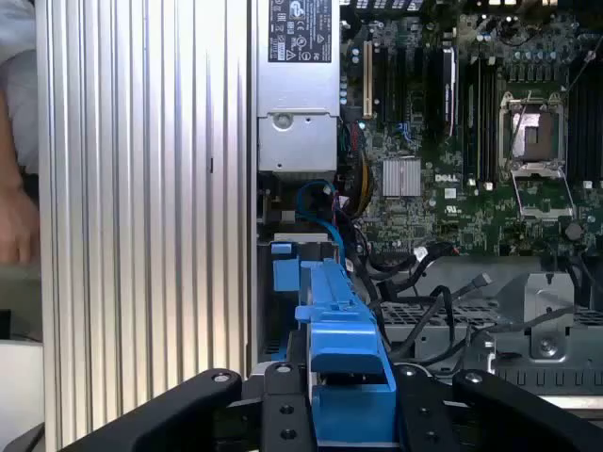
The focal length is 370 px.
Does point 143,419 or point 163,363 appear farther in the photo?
point 163,363

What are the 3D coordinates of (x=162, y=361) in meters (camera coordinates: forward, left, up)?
(0.471, 0.178, -0.166)

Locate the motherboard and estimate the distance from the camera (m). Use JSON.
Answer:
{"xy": [471, 140], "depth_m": 0.416}

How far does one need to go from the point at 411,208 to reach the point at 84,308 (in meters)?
0.426

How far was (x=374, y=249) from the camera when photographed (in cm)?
44.1

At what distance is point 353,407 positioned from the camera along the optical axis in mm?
98

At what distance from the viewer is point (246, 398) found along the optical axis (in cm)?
10.7

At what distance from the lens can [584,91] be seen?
42.6 cm

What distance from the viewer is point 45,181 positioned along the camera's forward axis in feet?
1.528

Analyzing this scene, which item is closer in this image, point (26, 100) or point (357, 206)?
point (357, 206)

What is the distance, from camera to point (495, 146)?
1.404ft

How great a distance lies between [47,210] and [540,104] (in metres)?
0.614

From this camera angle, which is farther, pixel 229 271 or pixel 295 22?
pixel 229 271

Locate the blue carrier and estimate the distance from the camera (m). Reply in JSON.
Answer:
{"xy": [339, 349], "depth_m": 0.103}

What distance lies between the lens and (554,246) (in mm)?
439

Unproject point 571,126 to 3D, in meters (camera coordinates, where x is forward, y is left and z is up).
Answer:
(0.430, -0.314, 0.121)

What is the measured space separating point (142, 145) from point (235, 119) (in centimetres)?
12.0

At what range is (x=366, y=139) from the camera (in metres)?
0.435

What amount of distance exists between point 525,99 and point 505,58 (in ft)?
0.170
